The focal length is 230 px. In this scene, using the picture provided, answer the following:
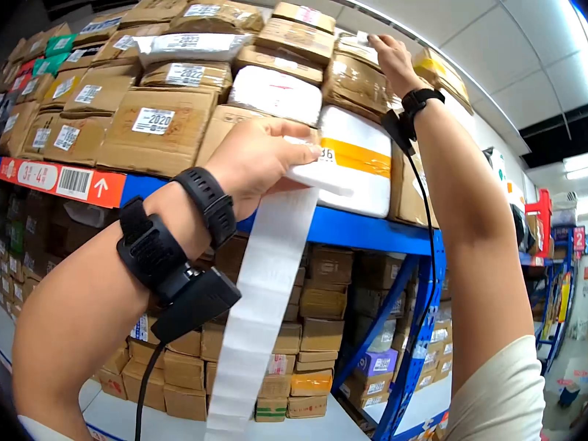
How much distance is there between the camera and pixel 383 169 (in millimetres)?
350

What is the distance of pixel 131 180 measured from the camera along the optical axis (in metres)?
0.24

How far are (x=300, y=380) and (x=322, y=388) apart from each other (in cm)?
6.6

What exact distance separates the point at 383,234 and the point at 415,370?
12.20 inches

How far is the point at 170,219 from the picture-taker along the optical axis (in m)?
0.12

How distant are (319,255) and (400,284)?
0.680 ft

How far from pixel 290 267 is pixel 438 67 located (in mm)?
643

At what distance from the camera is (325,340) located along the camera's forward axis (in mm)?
493

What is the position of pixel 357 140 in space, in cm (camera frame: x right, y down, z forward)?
(10.3, -13.1, 34.3)

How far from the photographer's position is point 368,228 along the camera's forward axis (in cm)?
34.5

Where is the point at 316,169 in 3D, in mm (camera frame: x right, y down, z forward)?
(33, -73, 318)

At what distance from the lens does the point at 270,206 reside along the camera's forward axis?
24.3cm

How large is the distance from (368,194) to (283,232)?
0.536ft

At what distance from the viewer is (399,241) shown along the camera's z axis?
1.132 feet

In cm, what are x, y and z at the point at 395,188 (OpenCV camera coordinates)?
(16.8, -5.2, 34.5)

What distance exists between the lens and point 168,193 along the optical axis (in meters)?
0.13

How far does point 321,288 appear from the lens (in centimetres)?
52.0
